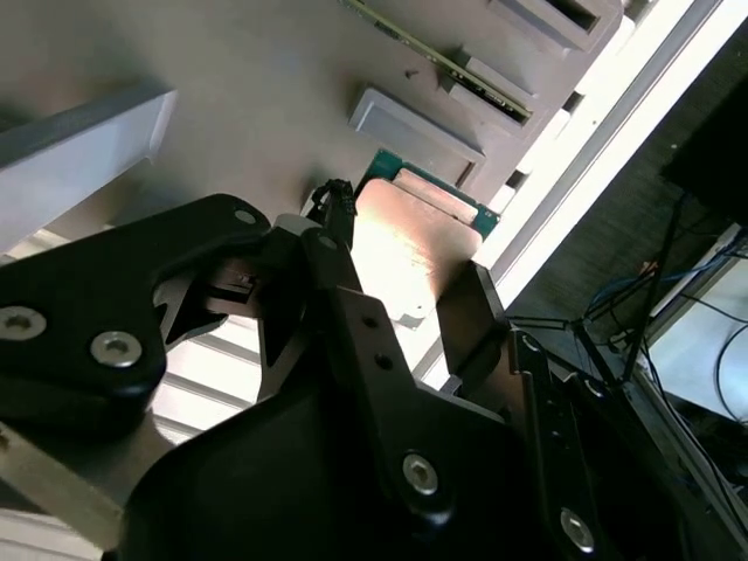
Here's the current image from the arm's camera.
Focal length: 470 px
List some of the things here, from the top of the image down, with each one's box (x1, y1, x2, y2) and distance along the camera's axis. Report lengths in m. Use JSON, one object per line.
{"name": "green memory module", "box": [339, 0, 532, 124], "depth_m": 0.171}
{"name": "black monitor", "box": [663, 77, 748, 226], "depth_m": 0.960}
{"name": "gray metal block", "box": [0, 83, 176, 254], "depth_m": 0.123}
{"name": "gray metal block", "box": [349, 88, 485, 187], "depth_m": 0.187}
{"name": "blue cable", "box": [588, 247, 730, 310], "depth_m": 1.199}

